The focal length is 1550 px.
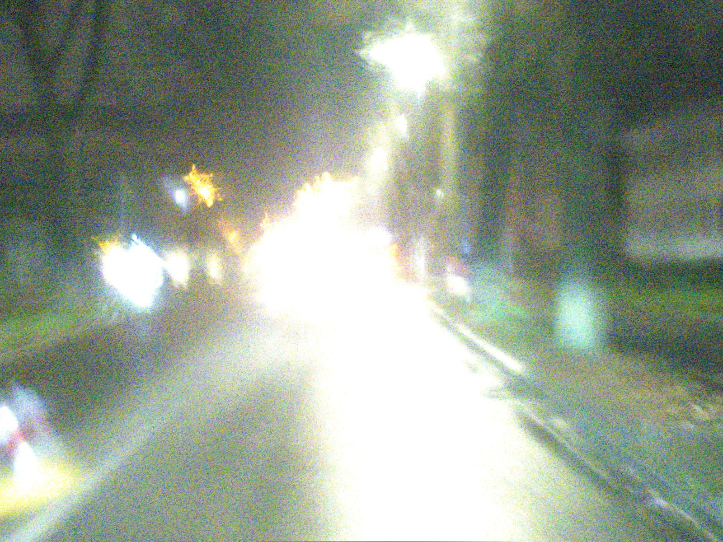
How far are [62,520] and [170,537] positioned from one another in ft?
2.60

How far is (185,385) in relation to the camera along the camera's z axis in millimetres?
15982

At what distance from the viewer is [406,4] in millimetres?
43798

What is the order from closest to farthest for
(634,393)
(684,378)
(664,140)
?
(634,393) → (684,378) → (664,140)

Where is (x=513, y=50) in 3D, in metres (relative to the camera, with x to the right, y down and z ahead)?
(2.77, -4.00, 28.26)

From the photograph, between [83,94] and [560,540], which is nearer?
[560,540]

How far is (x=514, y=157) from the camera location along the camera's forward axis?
1126 inches

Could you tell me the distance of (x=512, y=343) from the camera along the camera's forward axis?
70.3 feet

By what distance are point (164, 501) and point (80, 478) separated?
0.81m

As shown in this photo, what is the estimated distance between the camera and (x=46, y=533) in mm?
7974

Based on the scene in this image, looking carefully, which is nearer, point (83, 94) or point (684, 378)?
point (684, 378)

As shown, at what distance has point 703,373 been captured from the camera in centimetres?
1539

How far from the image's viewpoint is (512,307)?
28120mm

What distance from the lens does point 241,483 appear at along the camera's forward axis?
9.77 m

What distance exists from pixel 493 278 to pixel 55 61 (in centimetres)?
969

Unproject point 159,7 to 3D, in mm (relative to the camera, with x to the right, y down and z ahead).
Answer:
(-4098, -5296, 31378)

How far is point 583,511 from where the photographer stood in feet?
28.3

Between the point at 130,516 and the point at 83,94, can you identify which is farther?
the point at 83,94

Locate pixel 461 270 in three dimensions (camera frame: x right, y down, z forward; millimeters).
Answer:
(2235, -19, 34492)

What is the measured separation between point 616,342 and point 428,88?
902 inches

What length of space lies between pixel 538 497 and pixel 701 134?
61.6 m

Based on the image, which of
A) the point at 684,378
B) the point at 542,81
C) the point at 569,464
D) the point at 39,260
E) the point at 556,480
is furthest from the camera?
the point at 542,81

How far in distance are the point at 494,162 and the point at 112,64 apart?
8.63 m
